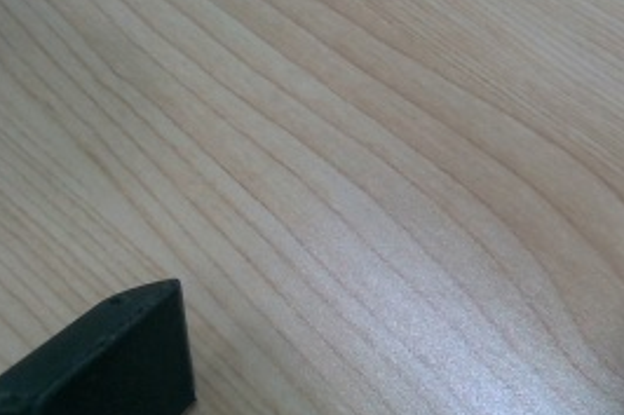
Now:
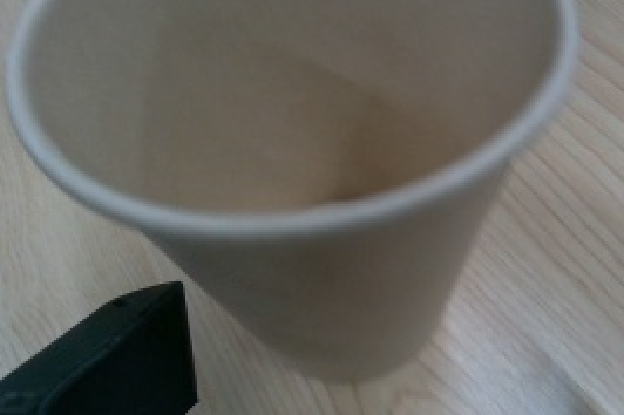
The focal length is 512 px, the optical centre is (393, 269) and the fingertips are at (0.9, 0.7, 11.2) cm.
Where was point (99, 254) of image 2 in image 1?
out of view
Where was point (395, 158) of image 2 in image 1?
out of view
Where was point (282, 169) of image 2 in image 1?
out of view
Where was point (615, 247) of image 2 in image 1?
[98, 65]
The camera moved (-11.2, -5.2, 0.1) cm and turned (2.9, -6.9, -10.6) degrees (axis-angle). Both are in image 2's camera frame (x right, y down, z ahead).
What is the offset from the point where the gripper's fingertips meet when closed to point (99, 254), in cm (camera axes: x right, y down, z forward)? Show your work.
In image 1: out of view, so can't triangulate
Depth: about 14.8 cm
Right of the camera = (x - centre x) * depth / focal length = (99 - 393) * 14.8 / 512 = -8.5 cm
Down from the camera = (y - centre y) * depth / focal length = (254 - 269) * 14.8 / 512 = -0.4 cm
From the fingertips = (right, down, depth) - fingertips = (-8.5, -0.4, 14.8) - (0.9, 0.7, 11.2) = (-9.4, -1.1, 3.6) cm
Between the fingers? no
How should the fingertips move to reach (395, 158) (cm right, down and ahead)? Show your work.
In image 1: out of view, so can't triangulate
Depth: about 14.0 cm
Right of the camera = (x - centre x) * depth / focal length = (395 - 393) * 14.0 / 512 = 0.1 cm
Down from the camera = (y - centre y) * depth / focal length = (158 - 269) * 14.0 / 512 = -3.0 cm
From the fingertips = (right, down, depth) - fingertips = (0.1, -3.0, 14.0) - (0.9, 0.7, 11.2) = (-0.8, -3.7, 2.8) cm
Between the fingers? no
